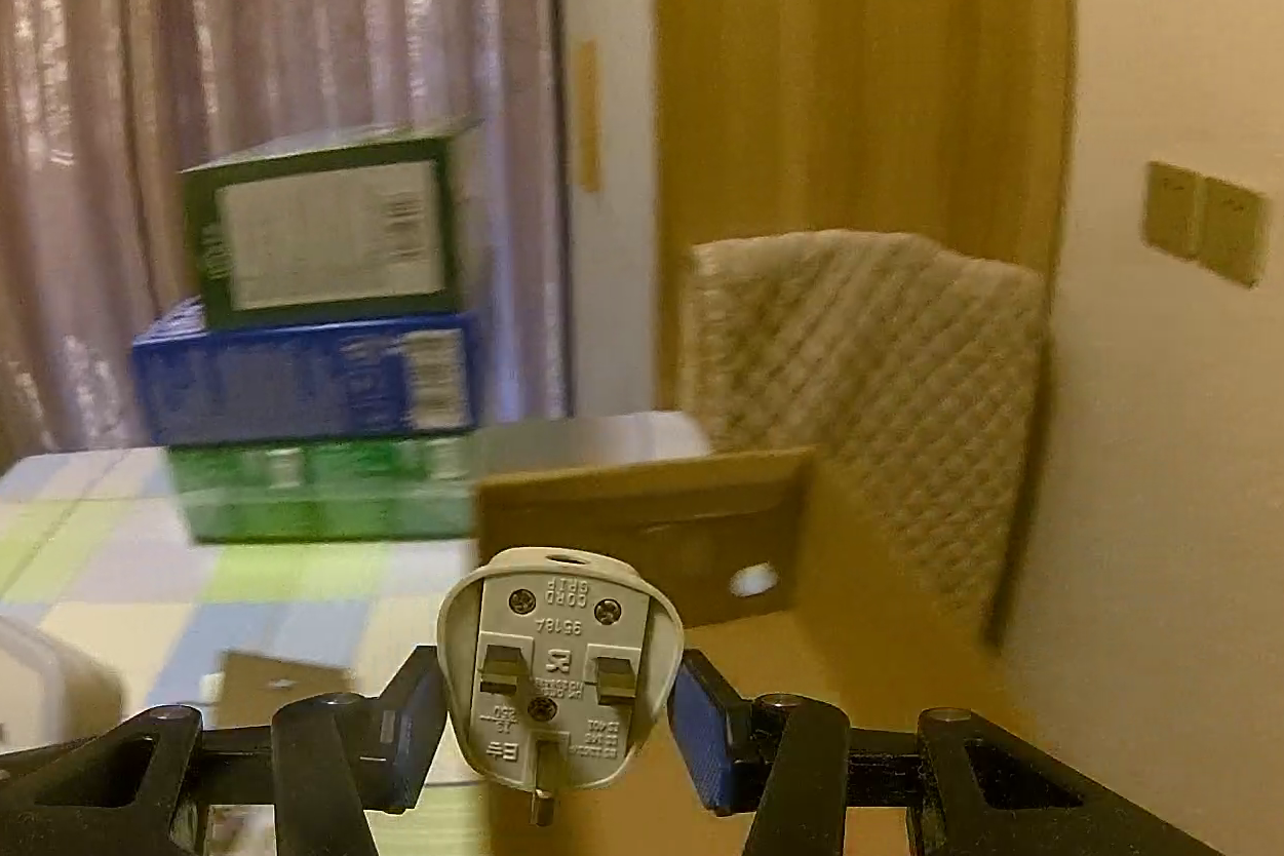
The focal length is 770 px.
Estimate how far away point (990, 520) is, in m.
0.808
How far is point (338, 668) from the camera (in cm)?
47.8
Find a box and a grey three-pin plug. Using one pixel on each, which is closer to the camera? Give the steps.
Box: pixel (868, 628), depth ≈ 40.0 cm
Grey three-pin plug: pixel (557, 679), depth ≈ 13.5 cm
Compare the depths: 13.5 < 40.0
Answer: grey three-pin plug
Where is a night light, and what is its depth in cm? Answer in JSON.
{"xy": [32, 691], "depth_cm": 16.3}
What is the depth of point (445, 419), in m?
0.567
